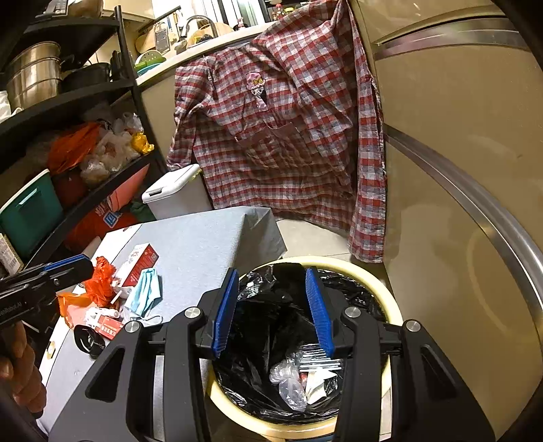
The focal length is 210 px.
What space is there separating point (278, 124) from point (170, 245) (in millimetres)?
500

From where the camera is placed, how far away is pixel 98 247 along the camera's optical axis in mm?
483

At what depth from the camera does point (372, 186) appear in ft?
1.44

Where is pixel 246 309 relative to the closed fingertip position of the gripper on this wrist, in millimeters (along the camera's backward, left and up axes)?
(-157, 38, -89)

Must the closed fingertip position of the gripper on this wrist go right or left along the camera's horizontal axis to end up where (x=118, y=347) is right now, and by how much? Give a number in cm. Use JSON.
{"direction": "left", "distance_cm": 5.7}

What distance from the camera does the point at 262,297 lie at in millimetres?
286

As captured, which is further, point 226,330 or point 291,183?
point 291,183

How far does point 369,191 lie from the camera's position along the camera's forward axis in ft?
1.48

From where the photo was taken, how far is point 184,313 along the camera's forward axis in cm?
7.7

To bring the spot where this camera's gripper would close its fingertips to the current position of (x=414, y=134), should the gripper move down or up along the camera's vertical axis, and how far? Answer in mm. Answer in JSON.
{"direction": "up", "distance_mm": 169}

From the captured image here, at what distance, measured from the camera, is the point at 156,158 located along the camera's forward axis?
2.674 ft

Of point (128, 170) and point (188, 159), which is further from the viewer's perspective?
point (188, 159)

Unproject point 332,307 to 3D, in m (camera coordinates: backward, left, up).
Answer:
(-0.083, -0.026, -0.037)

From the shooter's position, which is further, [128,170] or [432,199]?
[128,170]

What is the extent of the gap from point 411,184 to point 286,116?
416 millimetres

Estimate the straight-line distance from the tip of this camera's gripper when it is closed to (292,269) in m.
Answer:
0.19

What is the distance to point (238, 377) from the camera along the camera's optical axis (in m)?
0.23

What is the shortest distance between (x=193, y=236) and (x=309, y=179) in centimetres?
48.5

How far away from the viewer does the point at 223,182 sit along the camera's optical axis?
2.861 feet

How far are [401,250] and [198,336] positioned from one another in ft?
1.40

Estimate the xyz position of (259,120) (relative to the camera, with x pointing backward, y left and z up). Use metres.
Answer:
(-0.698, 0.044, 0.373)

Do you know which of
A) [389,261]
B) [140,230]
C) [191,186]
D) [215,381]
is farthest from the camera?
[191,186]

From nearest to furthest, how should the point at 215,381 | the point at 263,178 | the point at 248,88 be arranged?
the point at 215,381 → the point at 248,88 → the point at 263,178

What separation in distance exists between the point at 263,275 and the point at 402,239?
11.26 inches

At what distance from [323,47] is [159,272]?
59.3cm

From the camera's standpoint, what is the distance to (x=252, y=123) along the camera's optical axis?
71.7cm

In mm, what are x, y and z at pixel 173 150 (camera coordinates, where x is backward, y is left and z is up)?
(-781, 416, 307)
